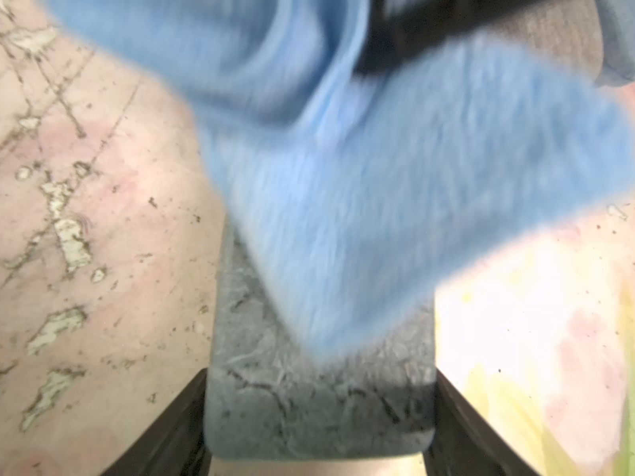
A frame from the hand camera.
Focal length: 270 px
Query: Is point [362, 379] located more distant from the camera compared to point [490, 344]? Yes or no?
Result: no
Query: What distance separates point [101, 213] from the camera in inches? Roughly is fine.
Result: 4
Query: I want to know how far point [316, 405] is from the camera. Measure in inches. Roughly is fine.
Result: 3
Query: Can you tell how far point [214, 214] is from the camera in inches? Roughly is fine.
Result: 4
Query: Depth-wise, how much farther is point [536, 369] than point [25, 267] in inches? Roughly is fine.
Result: 2
